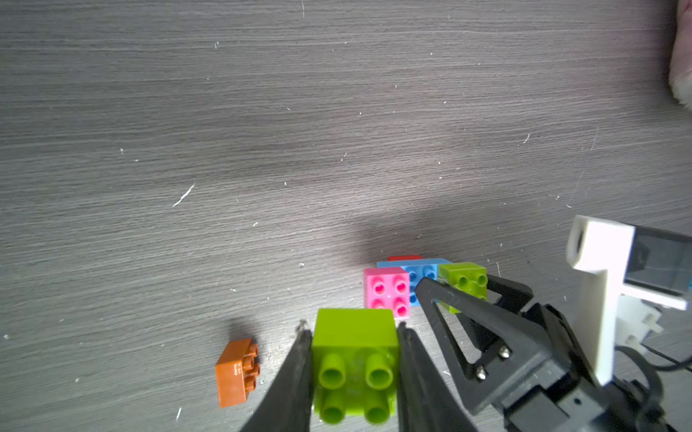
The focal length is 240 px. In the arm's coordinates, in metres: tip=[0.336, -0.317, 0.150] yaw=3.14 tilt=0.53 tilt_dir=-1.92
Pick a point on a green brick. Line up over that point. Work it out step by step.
Green brick: pixel (354, 341)
Where the gripper would land: (352, 345)
Offset right in the image ≈ -0.002 m
Offset up in the image ≈ 0.010 m
Image right, in the arm's axes = (cos(yaw), sin(yaw)) = (cos(3.14), sin(3.14)) = (-1.000, 0.002)
Image up, in the arm's axes = (-sin(yaw), cos(yaw)) = (-0.002, -1.000)
Move = offset right × image right + offset up × image up = -0.002 × (-1.000, 0.002) + 0.010 × (-0.002, -1.000) = (0.002, -0.010) m
New position = tip + move = (0.336, -0.317) + (0.002, -0.010) = (0.338, -0.327) m
Distance to move = √(0.002² + (-0.010)²) = 0.010 m
Lined up before moving (within 0.02 m)? 0.010 < 0.02, so yes
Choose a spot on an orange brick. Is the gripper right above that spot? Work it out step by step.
Orange brick: pixel (236, 366)
Where the gripper would land: (352, 345)
Offset right in the image ≈ -0.069 m
Offset up in the image ≈ -0.059 m
Image right, in the arm's axes = (cos(yaw), sin(yaw)) = (cos(3.14), sin(3.14)) = (-1.000, 0.002)
Image up, in the arm's axes = (-sin(yaw), cos(yaw)) = (-0.002, -1.000)
Move = offset right × image right + offset up × image up = -0.069 × (-1.000, 0.002) + (-0.059) × (-0.002, -1.000) = (0.069, 0.059) m
New position = tip + move = (0.336, -0.317) + (0.069, 0.059) = (0.405, -0.258) m
Distance to move = √(0.069² + 0.059²) = 0.091 m
Lined up (within 0.02 m)? 0.091 ≥ 0.02, so no
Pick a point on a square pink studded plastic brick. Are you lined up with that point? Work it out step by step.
Square pink studded plastic brick: pixel (385, 282)
Where the gripper would land: (352, 345)
Offset right in the image ≈ 0.039 m
Offset up in the image ≈ 0.003 m
Image right, in the arm's axes = (cos(yaw), sin(yaw)) = (cos(3.14), sin(3.14)) = (-1.000, 0.002)
Image up, in the arm's axes = (-sin(yaw), cos(yaw)) = (-0.002, -1.000)
Move = offset right × image right + offset up × image up = 0.039 × (-1.000, 0.002) + 0.003 × (-0.002, -1.000) = (-0.039, -0.003) m
New position = tip + move = (0.336, -0.317) + (-0.039, -0.003) = (0.297, -0.320) m
Distance to move = √((-0.039)² + (-0.003)²) = 0.039 m
Lined up (within 0.02 m)? 0.039 ≥ 0.02, so no
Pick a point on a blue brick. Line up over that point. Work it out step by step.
Blue brick: pixel (421, 269)
Where the gripper would land: (352, 345)
Offset right in the image ≈ 0.077 m
Offset up in the image ≈ 0.006 m
Image right, in the arm's axes = (cos(yaw), sin(yaw)) = (cos(3.14), sin(3.14)) = (-1.000, 0.002)
Image up, in the arm's axes = (-sin(yaw), cos(yaw)) = (-0.002, -1.000)
Move = offset right × image right + offset up × image up = 0.077 × (-1.000, 0.002) + 0.006 × (-0.002, -1.000) = (-0.077, -0.006) m
New position = tip + move = (0.336, -0.317) + (-0.077, -0.006) = (0.259, -0.323) m
Distance to move = √((-0.077)² + (-0.006)²) = 0.077 m
Lined up before moving (within 0.02 m)? 0.077 ≥ 0.02, so no
